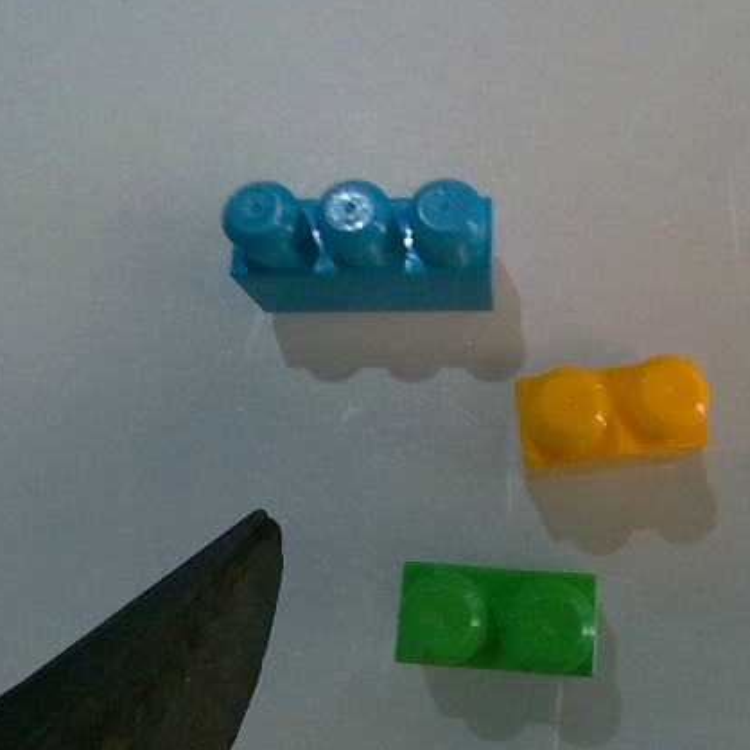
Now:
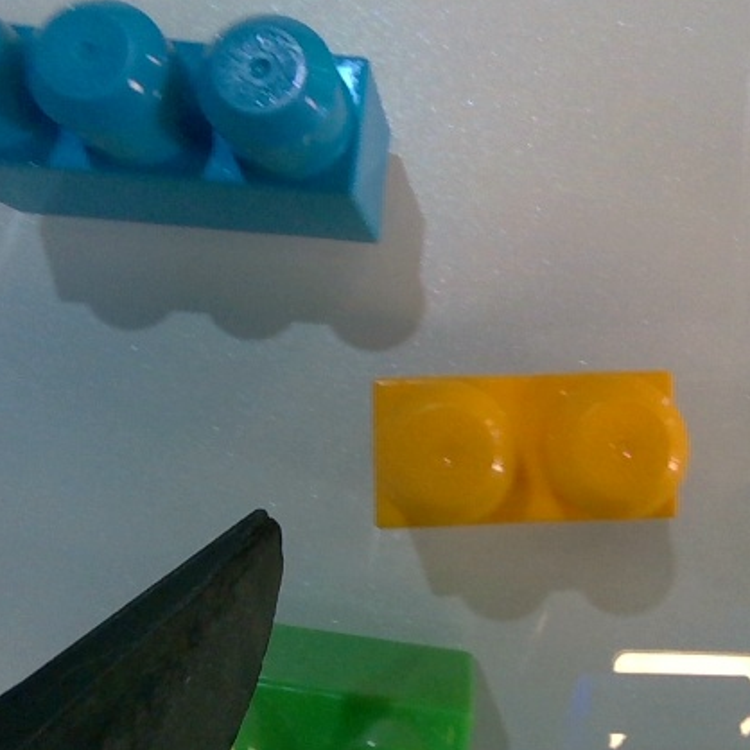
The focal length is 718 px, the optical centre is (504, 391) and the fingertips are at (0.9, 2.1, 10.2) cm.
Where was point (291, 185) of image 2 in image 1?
[454, 273]
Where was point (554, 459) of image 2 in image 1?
[631, 406]
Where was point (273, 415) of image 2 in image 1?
[432, 430]
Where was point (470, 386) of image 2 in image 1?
[576, 370]
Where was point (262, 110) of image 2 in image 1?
[446, 228]
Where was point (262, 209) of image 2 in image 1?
[428, 293]
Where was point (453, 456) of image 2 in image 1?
[576, 403]
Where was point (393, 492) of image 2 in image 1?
[538, 439]
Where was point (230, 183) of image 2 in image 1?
[418, 275]
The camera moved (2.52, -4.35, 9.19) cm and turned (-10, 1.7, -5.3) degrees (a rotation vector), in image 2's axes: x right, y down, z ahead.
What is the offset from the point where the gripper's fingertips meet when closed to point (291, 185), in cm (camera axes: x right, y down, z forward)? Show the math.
Match in image 1: (454, 273)
Lens distortion: small
Corrected for the turn = (454, 273) rotated by (10, -1.7, 5.3) degrees = (447, 133)
Shift in x = 447 − 291 = 156 px
Pixels from centre = 447 − 504 = -57 px
Depth = (focal length × move right − pixels from centre × move ahead) ÷ shift = (718 × 2.52 − (-57) × 9.19) ÷ 156 = (1809.36 − (-523.83)) ÷ 156 = 2333.19 ÷ 156 = 15.0 cm
Right of the camera = (x − centre x) × depth ÷ focal length = (291 − 504) × 15.0 ÷ 718 = -4.4 cm
Down from the camera = (y − centre y) × depth ÷ focal length = (185 − 391) × 15.0 ÷ 718 = -4.3 cm
Offset = (right, down, depth) − fingertips = (-4.4, -4.3, 15.0) − (0.9, 2.1, 10.2) = (-5.3, -6.4, 4.8) cm
Between the fingers? no
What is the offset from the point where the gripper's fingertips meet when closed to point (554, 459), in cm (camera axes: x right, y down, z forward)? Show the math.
Match in image 1: (631, 406)
Lens distortion: small
Corrected for the turn = (631, 406) rotated by (10, -1.7, 5.3) degrees = (614, 291)
Shift in y = 291 − 459 = -168 px
Pixels from centre = 291 − 391 = -100 px
Depth = (focal length × move down − pixels from centre × move ahead) ÷ shift = (718 × (-4.35) − (-100) × 9.19) ÷ (-168) = (-3123.3 − (-919)) ÷ (-168) = -2204.3 ÷ (-168) = 13.1 cm
Right of the camera = (x − centre x) × depth ÷ focal length = (554 − 504) × 13.1 ÷ 718 = 0.9 cm
Down from the camera = (y − centre y) × depth ÷ focal length = (459 − 391) × 13.1 ÷ 718 = 1.2 cm
Offset = (right, down, depth) − fingertips = (0.9, 1.2, 13.1) − (0.9, 2.1, 10.2) = (0.0, -0.9, 2.9) cm
Between the fingers? no
